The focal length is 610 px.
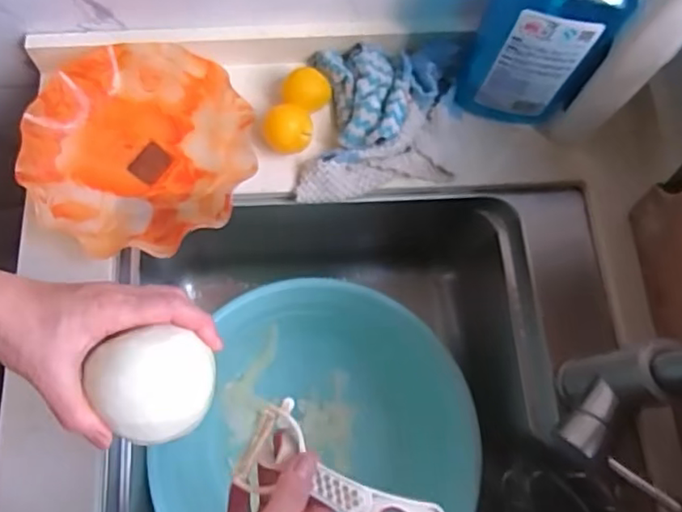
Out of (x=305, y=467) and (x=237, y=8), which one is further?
(x=237, y=8)

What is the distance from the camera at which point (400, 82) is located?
1.915 ft

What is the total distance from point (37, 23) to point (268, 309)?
0.374 m

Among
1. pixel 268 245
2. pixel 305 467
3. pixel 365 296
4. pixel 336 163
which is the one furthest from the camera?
pixel 268 245

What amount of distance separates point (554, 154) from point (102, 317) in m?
0.451

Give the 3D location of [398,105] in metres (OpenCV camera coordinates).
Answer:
(0.052, -0.142, 0.573)

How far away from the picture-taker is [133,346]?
1.209 ft

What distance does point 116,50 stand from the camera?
0.567 m

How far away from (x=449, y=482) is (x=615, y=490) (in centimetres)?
15.9

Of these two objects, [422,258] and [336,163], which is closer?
[336,163]

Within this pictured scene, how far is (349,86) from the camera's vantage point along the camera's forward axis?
0.585 m

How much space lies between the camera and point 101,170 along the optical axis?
1.851 ft

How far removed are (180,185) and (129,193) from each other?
0.049m

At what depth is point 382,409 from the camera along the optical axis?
698mm

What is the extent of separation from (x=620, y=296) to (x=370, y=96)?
12.03 inches

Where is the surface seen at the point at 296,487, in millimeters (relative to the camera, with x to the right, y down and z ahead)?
(-30, 148, 402)

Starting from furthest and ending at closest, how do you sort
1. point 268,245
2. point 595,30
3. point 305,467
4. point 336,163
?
point 268,245
point 336,163
point 595,30
point 305,467

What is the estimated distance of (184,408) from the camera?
0.378 meters

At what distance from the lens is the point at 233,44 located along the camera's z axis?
0.583m

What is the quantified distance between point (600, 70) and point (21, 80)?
585 mm

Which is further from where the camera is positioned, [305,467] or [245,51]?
[245,51]

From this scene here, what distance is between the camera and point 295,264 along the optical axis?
758 millimetres

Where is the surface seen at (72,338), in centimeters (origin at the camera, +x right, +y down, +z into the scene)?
(-16.8, 5.1, 37.0)
